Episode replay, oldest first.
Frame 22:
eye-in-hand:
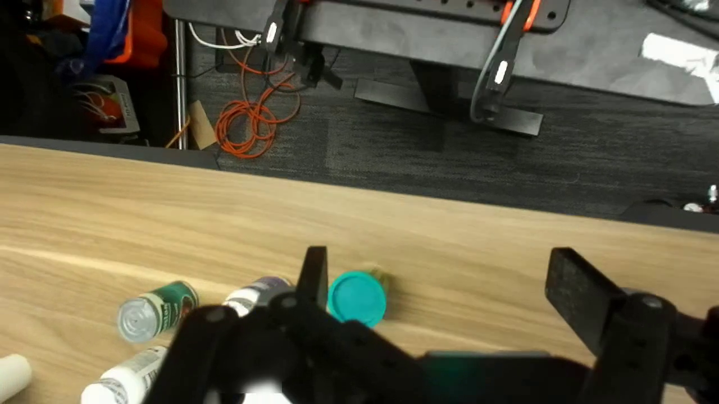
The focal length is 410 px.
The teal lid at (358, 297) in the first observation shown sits 13.8 inches from the camera.
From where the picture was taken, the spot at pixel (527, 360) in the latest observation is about 3.7 inches away.
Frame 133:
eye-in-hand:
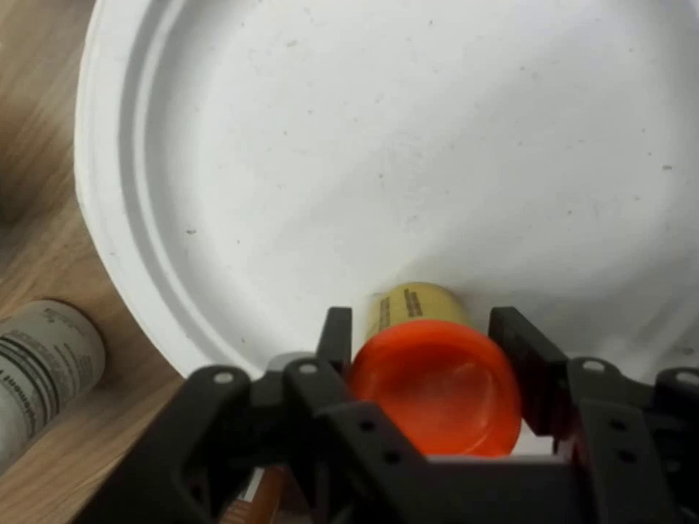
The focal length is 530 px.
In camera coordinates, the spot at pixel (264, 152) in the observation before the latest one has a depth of 62.6 inches.
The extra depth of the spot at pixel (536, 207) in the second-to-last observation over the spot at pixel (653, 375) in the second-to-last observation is 50.3 inches.
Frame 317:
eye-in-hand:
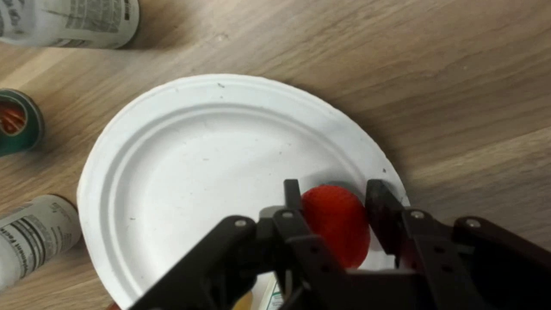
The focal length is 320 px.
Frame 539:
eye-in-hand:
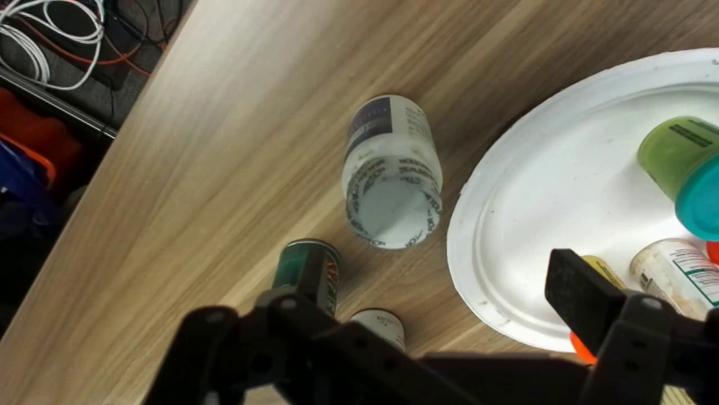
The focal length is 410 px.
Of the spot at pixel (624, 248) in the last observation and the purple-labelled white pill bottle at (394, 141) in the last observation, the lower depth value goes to the purple-labelled white pill bottle at (394, 141) in the last observation.
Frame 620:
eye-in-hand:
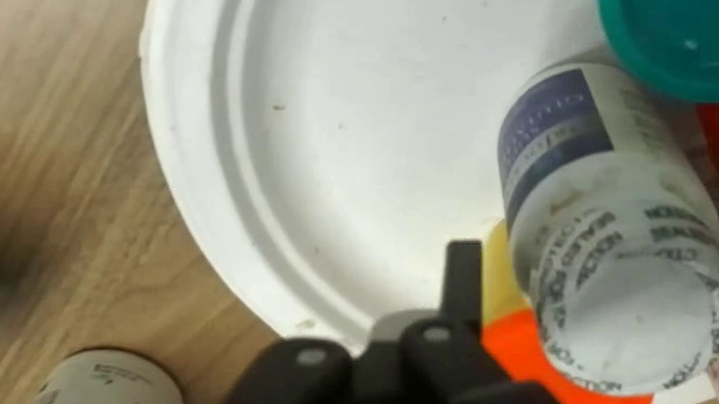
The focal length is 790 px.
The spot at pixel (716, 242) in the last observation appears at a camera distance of 5.6 inches.
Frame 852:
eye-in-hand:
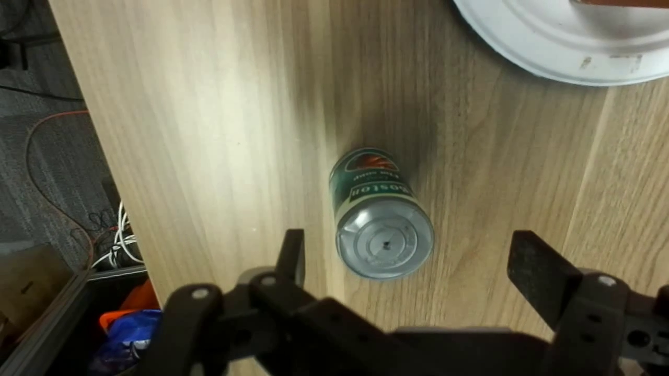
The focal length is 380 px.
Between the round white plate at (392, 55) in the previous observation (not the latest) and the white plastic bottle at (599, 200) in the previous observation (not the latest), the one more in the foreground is the white plastic bottle.
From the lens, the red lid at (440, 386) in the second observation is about 5.8 inches away.
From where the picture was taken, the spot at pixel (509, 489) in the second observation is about 3.5 inches away.
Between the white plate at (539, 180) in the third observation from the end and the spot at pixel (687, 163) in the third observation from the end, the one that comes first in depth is the spot at pixel (687, 163) in the third observation from the end.
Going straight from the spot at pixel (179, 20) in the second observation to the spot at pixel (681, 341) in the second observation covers 7.3 inches.
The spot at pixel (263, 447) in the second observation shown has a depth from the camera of 4.5 inches.
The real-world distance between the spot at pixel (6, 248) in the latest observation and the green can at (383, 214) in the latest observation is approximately 72.3 inches.
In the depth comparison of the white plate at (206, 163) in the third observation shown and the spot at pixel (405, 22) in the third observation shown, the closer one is the spot at pixel (405, 22) in the third observation shown.
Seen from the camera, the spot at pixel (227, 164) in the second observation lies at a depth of 7.3 inches.
